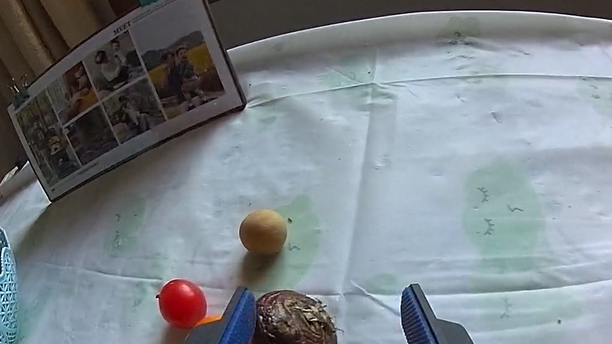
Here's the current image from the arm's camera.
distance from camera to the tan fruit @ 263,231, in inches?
Maybe 7.0in.
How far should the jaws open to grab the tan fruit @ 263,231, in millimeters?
Somewhere near 27mm.
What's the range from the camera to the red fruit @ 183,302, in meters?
The red fruit @ 183,302 sits about 0.160m away.
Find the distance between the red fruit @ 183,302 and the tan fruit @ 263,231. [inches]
It comes to 2.3in.
